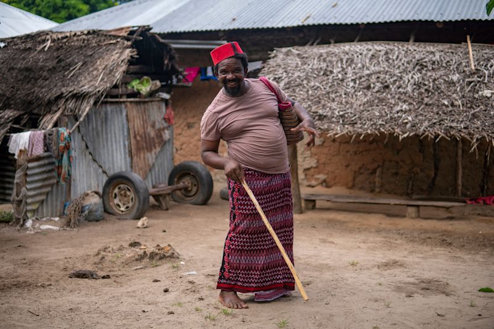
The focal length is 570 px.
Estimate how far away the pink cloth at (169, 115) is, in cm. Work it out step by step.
Edge pixels: (168, 105), (168, 124)
Physical span: about 36.2 cm
Span in the image = 124 - 105 = 19 px
Distance = focal length * physical span / span in the image = 570 * 36.2 / 19 = 1086.0 cm
